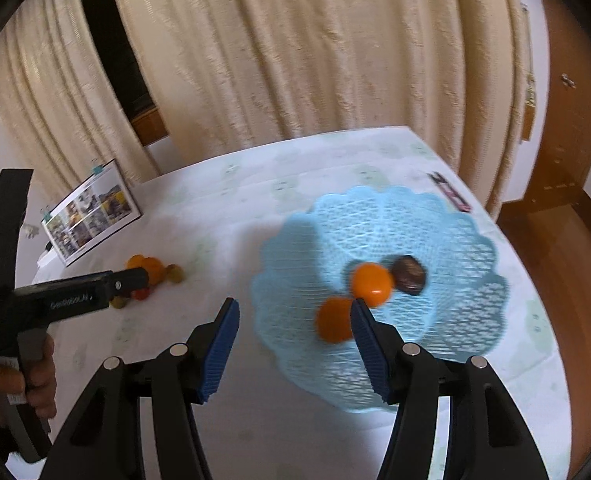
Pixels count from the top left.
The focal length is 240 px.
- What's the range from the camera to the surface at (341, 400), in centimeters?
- That's 12.1 cm.
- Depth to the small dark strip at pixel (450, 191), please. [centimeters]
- About 29.0 cm.
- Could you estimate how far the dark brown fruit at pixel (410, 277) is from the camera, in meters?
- I'd say 0.195 m.
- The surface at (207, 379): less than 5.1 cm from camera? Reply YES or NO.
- NO.
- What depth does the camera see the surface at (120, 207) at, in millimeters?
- I'd estimate 417 mm.
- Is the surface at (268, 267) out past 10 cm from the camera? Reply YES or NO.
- YES.
